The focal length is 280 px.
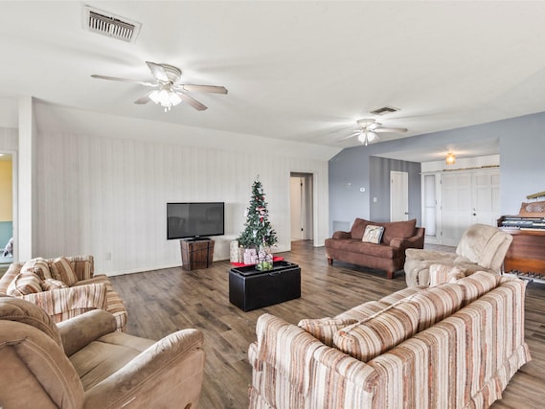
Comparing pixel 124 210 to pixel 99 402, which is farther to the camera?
pixel 124 210

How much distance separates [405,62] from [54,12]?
2925 millimetres

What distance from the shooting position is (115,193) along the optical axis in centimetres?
505

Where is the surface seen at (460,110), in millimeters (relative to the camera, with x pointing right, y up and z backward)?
(2875, 1438, -4285)

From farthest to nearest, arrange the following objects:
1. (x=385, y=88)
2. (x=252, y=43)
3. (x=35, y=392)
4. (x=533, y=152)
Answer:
1. (x=533, y=152)
2. (x=385, y=88)
3. (x=252, y=43)
4. (x=35, y=392)

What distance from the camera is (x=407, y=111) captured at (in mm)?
4295

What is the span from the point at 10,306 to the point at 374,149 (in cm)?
706

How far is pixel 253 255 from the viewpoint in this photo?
571 cm

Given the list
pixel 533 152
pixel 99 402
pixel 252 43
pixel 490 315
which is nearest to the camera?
pixel 99 402

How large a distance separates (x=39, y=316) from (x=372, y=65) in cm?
312

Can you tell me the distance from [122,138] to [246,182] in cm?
264

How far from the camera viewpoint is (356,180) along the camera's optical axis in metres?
7.29

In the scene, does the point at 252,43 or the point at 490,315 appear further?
the point at 252,43

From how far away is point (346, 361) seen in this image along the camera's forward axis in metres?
1.07

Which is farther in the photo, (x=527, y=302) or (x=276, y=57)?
(x=527, y=302)

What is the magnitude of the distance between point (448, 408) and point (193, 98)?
352cm

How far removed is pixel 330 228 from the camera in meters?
8.01

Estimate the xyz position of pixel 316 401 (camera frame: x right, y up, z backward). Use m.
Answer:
(0.18, -0.81, -1.16)

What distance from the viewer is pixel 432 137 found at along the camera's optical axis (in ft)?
19.0

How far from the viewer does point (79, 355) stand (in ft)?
5.01

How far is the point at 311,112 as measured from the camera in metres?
4.39

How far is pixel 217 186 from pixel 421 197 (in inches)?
238

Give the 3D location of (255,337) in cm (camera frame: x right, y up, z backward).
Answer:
(-16, -126, -267)
